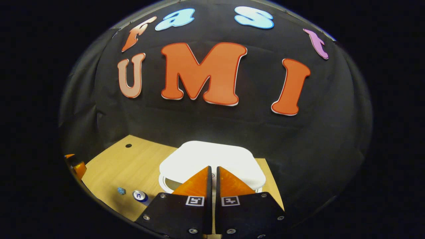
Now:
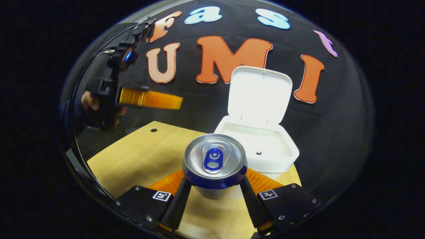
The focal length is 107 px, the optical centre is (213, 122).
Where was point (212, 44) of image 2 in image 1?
[177, 53]
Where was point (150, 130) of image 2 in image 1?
[125, 146]
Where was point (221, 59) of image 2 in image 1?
[186, 71]
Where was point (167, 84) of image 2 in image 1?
[136, 99]
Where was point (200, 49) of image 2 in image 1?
[164, 59]
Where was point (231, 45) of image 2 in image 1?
[197, 53]
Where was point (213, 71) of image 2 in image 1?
[178, 85]
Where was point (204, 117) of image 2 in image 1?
[176, 133]
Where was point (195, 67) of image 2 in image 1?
[160, 81]
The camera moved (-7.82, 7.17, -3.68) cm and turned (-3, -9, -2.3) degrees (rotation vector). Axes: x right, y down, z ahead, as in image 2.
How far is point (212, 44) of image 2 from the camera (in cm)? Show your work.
Match in image 1: (177, 53)
Lens distortion: too large to triangulate
Depth by eye ≈ 36.6 cm
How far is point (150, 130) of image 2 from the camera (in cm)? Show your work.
Match in image 1: (125, 146)
Lens distortion: too large to triangulate
Depth by eye ≈ 70.8 cm
